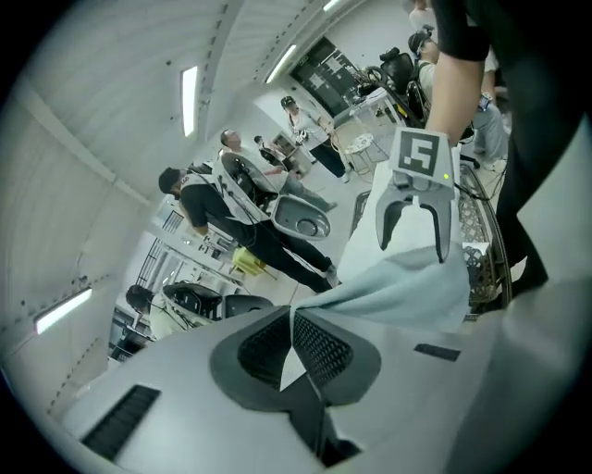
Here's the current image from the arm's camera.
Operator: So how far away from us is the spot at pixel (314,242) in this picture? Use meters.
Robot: 2.00 m
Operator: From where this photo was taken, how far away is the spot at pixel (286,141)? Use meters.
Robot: 3.37 m
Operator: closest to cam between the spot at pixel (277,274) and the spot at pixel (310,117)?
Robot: the spot at pixel (310,117)
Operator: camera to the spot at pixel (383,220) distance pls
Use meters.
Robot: 0.22 m
